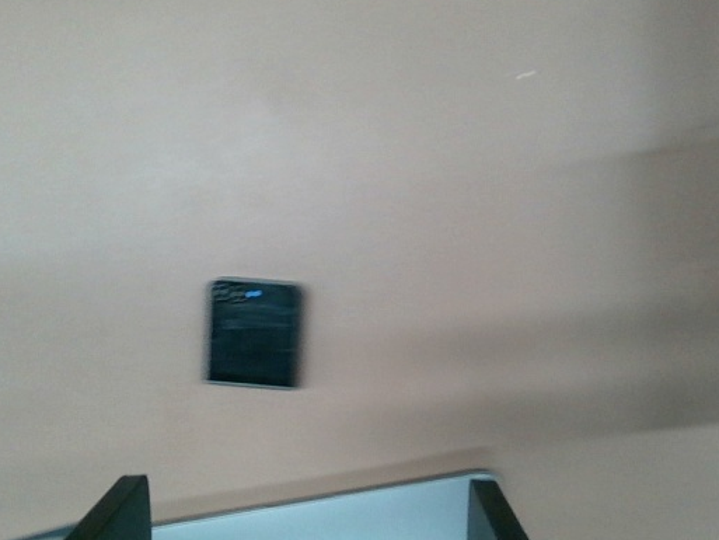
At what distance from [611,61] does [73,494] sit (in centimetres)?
54.5

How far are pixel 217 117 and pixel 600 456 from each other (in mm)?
399

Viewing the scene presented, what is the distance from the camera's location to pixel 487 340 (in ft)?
1.383

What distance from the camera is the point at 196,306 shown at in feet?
1.395

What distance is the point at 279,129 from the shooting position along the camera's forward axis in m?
0.415

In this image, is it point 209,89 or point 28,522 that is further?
point 28,522

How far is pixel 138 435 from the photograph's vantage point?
43.4cm

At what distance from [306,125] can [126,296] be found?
0.639ft

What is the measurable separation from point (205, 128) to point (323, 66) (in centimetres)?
10.1

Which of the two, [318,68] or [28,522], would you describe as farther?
[28,522]

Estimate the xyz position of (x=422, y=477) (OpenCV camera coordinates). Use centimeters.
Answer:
(5.0, 16.7, 42.8)

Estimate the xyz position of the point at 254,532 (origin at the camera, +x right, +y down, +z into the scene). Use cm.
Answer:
(-8.6, 21.5, 43.1)

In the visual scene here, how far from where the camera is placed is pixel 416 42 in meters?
0.408

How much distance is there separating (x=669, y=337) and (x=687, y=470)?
0.109 meters

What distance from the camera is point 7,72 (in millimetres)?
418

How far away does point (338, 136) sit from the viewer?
1.358 feet

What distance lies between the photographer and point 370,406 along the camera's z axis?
0.427m

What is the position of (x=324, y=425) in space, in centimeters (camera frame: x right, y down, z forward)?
(-2.8, 12.5, 42.9)

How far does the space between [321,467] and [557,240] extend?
10.12 inches

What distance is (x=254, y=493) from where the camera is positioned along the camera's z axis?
434 millimetres
